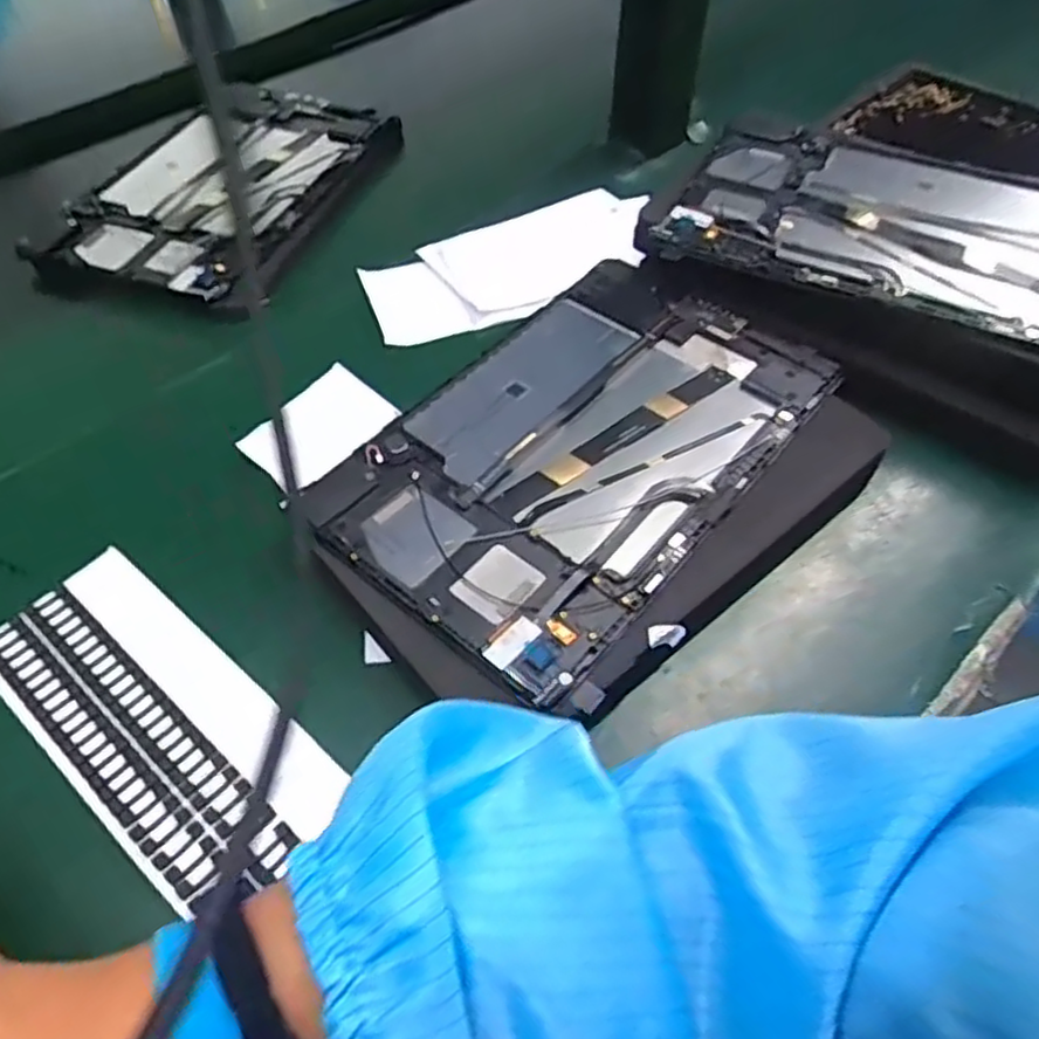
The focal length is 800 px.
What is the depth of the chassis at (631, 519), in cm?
37.6
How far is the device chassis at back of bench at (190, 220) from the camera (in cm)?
54.5
